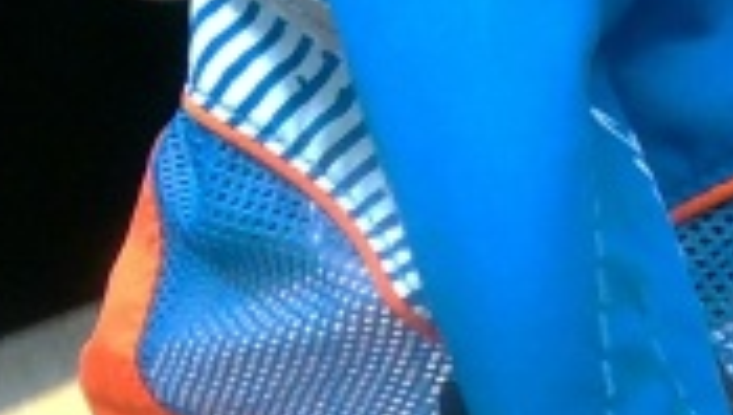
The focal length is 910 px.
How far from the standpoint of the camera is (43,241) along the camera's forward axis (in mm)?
1737

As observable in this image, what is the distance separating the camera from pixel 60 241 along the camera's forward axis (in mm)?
1754

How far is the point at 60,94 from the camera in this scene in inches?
65.39

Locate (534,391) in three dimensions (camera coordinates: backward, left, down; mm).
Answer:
(-66, -13, 14)

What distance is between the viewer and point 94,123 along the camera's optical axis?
5.602ft

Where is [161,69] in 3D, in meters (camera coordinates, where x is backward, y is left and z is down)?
(-1.746, 0.363, -0.246)

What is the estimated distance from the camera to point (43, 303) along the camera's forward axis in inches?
70.16

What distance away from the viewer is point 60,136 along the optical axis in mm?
1685

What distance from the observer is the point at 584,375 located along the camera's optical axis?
0.216 ft

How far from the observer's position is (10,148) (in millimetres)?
1645

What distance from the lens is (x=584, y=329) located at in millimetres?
67
